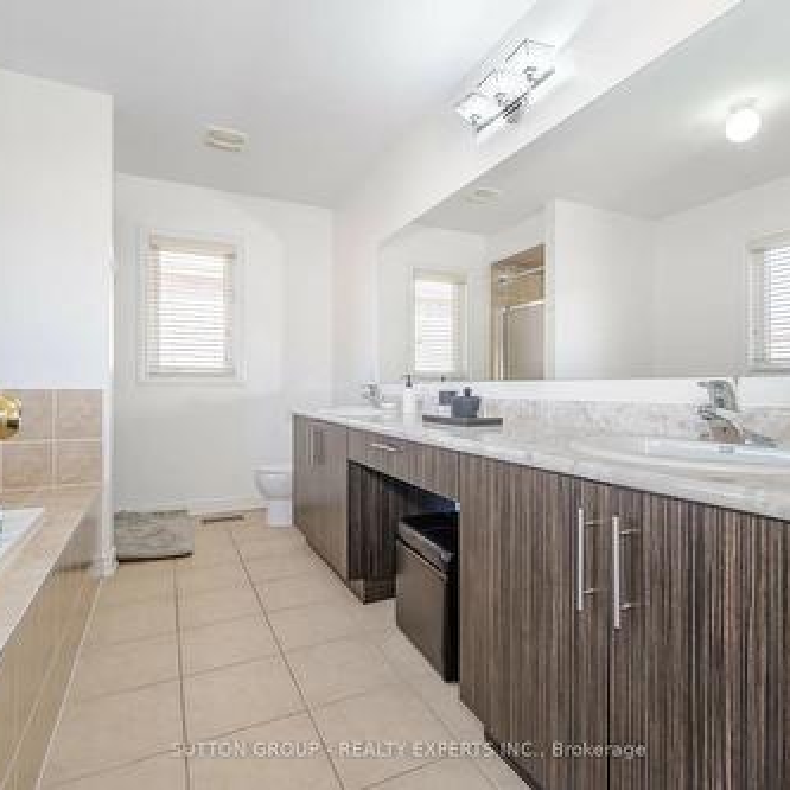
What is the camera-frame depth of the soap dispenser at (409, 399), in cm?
258.8
